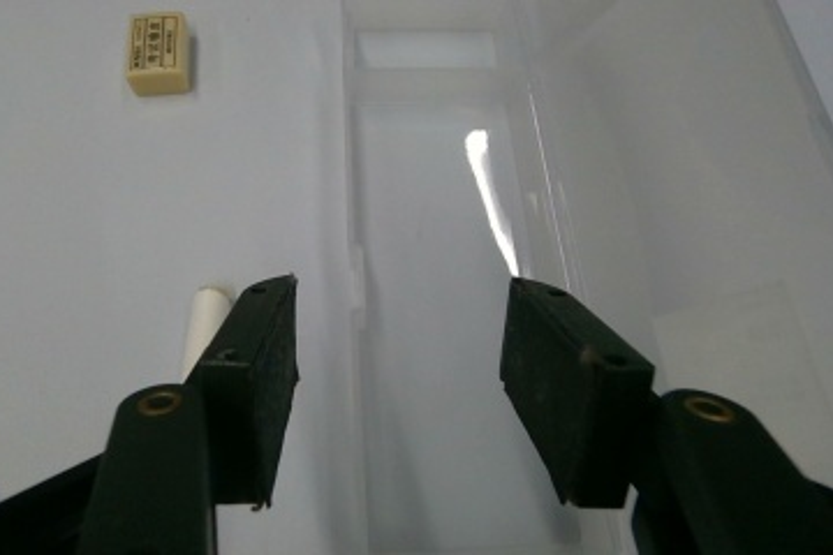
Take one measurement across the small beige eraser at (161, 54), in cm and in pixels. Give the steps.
Physical span ~ 2.4 cm
Edges: (128, 54), (190, 54)
Span in pixels = 190 - 128 = 62 px
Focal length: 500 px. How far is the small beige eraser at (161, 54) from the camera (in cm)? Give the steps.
Depth = focal length * physical span / span in pixels = 500 * 2.4 / 62 = 19.4 cm
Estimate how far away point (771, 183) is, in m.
0.200
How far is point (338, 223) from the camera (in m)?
0.190
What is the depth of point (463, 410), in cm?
16.7
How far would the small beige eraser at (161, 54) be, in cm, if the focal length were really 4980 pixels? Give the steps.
Depth = focal length * physical span / span in pixels = 4980 * 2.4 / 62 = 192.8 cm
